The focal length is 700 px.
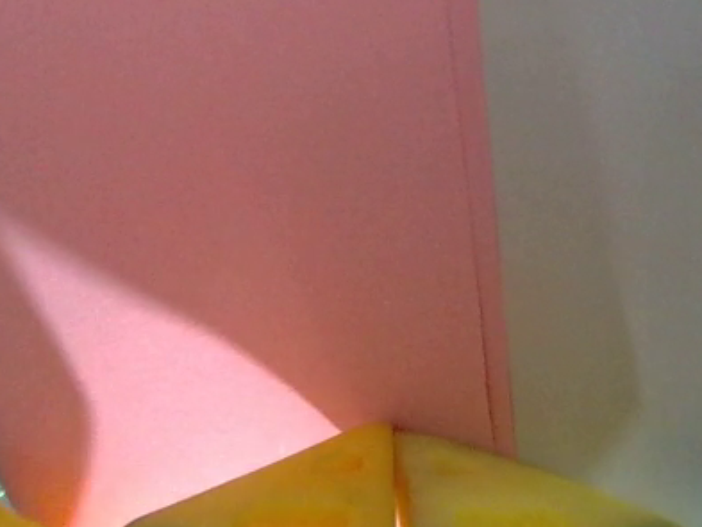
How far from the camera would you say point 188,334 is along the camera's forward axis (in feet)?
0.387

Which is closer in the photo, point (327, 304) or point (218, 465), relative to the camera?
point (327, 304)

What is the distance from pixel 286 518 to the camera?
0.075 m

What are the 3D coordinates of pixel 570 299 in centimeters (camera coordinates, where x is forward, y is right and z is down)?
(7.5, 2.4, 0.4)

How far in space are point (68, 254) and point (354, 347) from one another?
2.26 inches

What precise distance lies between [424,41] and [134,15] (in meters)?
0.042

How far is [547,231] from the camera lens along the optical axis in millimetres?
73

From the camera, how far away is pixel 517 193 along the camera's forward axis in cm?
7.3

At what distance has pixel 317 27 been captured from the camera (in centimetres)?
7.7

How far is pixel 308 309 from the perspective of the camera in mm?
99

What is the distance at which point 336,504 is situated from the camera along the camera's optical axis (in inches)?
2.88

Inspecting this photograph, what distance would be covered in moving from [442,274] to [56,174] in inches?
2.68

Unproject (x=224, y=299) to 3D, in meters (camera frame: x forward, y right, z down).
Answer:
(0.108, -0.019, 0.005)

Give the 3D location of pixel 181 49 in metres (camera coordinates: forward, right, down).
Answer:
(0.089, -0.022, -0.027)

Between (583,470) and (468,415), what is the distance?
0.60 inches

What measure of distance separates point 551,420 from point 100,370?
8.9 cm

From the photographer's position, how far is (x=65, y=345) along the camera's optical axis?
0.454ft

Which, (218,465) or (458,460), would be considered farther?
(218,465)

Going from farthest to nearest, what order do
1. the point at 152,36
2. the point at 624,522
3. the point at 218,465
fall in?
the point at 218,465
the point at 152,36
the point at 624,522

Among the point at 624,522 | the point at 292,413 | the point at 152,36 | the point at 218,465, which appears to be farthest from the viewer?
the point at 218,465

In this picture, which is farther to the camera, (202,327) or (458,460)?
(202,327)

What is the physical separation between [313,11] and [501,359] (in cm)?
4.6

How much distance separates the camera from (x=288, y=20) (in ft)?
0.259
